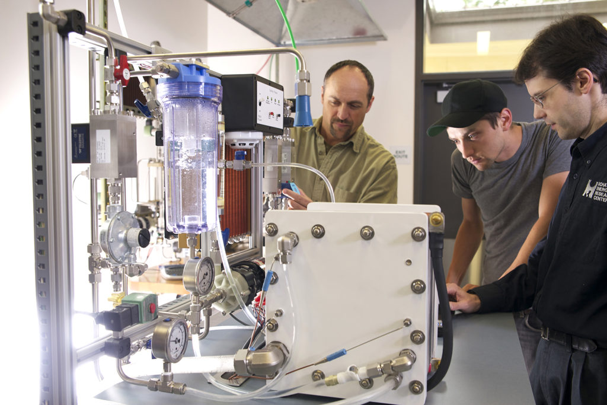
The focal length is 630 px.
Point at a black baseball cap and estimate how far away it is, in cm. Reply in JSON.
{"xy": [469, 104], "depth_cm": 197.2}
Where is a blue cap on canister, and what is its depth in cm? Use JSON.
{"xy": [191, 75], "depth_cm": 118.3}
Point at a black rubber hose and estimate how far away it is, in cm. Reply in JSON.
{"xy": [441, 307], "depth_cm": 110.0}
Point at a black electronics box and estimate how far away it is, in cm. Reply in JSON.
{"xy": [252, 104], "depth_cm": 134.4}
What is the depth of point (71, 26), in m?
1.084
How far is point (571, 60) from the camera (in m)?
1.516
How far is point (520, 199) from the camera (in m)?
2.156
